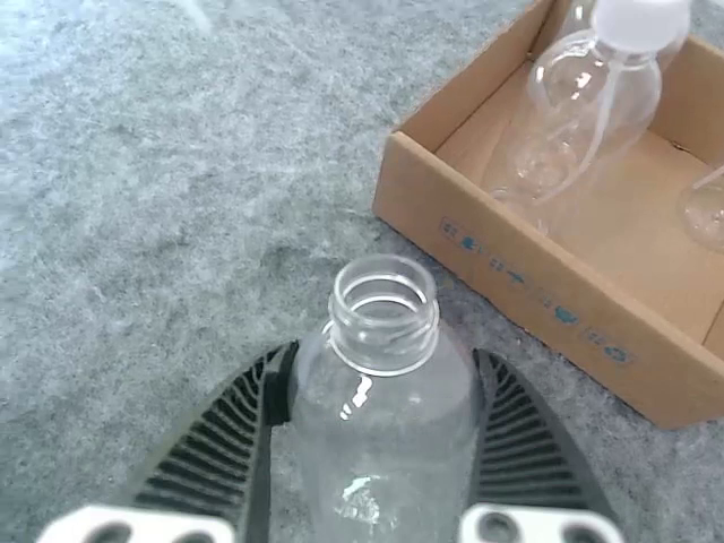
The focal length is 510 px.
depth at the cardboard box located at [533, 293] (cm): 22.8
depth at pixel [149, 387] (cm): 22.3
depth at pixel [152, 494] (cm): 8.3
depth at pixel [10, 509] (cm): 19.3
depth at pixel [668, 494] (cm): 22.8
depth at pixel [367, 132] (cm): 31.4
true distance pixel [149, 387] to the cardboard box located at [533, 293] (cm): 17.4
